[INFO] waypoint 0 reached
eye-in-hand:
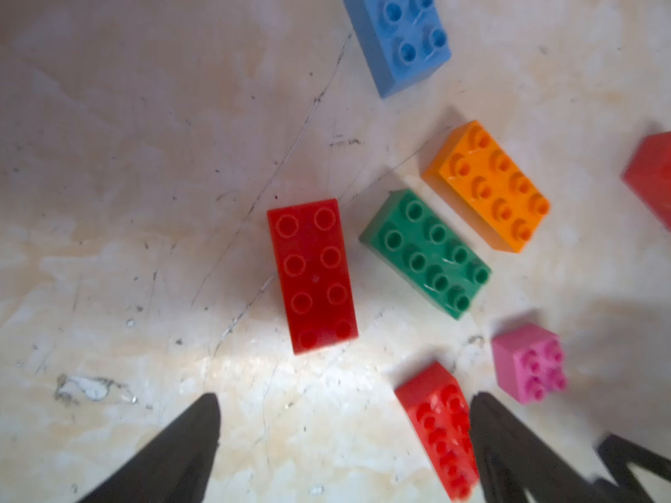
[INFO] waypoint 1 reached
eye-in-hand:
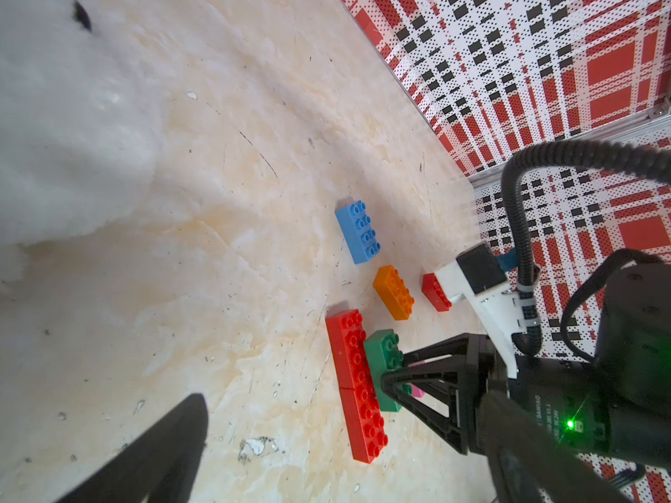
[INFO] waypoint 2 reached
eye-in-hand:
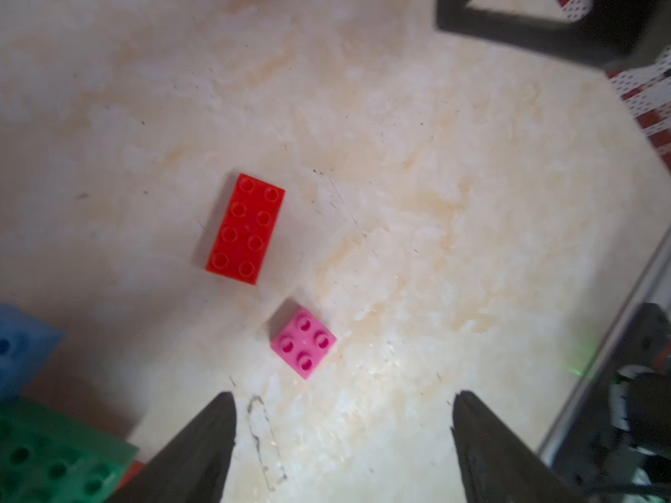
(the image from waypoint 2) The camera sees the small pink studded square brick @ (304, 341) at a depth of 0.185 m.
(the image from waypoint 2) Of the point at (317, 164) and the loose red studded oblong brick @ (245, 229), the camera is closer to the loose red studded oblong brick @ (245, 229).
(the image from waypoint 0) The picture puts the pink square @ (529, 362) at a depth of 0.153 m.
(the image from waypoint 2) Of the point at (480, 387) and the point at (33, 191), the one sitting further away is the point at (480, 387).
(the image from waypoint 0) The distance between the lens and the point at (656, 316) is 0.197 m.
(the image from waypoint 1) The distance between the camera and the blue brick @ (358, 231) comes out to 0.320 m.
